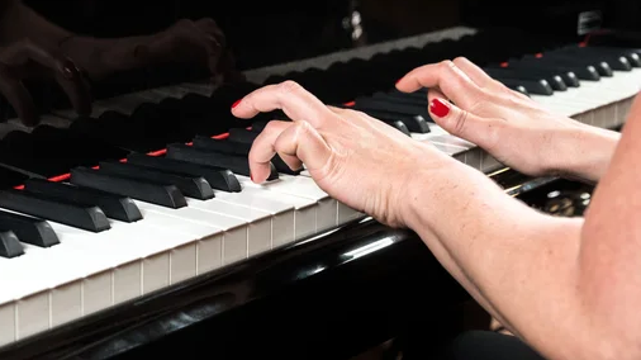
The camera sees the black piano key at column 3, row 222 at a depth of 1.096 m.
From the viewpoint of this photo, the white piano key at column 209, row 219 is 1.120 m away.
